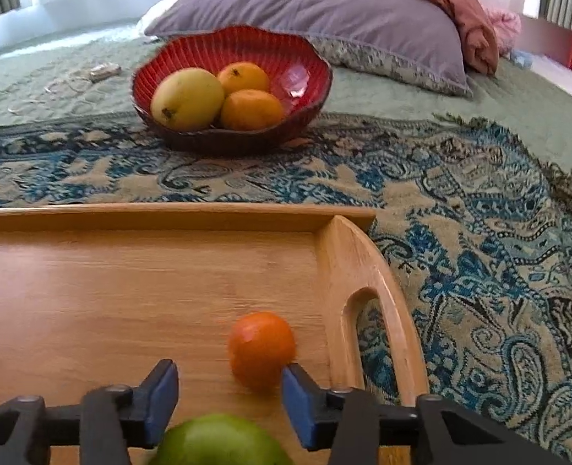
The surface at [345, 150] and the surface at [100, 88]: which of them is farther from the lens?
The surface at [100, 88].
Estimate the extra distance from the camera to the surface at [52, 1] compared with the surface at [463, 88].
64 centimeters.
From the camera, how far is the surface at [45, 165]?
37 centimeters.
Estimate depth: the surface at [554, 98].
75 centimeters.
